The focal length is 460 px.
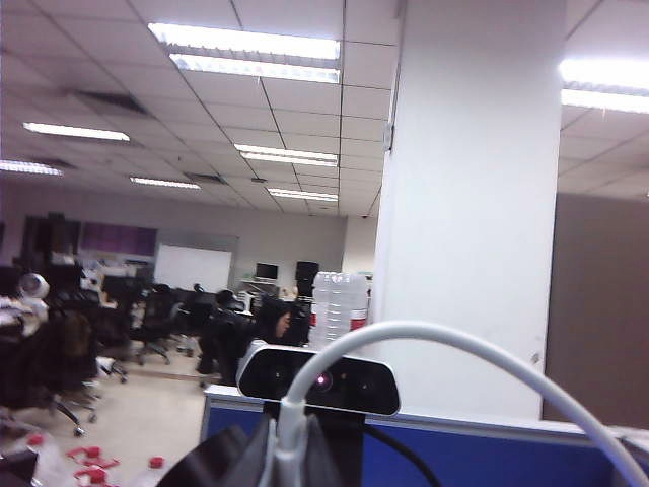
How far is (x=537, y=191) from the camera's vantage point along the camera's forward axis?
5.656 ft

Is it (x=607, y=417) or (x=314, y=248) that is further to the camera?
(x=314, y=248)

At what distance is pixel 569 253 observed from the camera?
1.653 metres

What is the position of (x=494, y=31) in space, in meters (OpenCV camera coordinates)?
(0.650, -0.833, 1.839)

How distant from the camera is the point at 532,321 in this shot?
1655 mm

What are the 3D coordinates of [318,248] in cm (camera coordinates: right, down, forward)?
(-13.1, 6.9, 527.9)

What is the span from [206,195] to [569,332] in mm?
4727

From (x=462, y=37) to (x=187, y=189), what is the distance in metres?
4.441

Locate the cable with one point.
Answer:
[462,340]

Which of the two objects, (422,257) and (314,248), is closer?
(422,257)

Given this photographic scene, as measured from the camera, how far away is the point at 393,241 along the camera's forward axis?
1.762 metres

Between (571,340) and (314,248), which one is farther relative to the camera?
(314,248)

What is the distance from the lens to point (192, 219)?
220.05 inches

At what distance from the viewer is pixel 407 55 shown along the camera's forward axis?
1871 mm

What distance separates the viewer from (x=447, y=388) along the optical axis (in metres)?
1.633

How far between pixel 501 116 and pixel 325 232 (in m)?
3.613

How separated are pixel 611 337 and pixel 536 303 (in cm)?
26.3

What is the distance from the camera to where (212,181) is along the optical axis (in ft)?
18.571
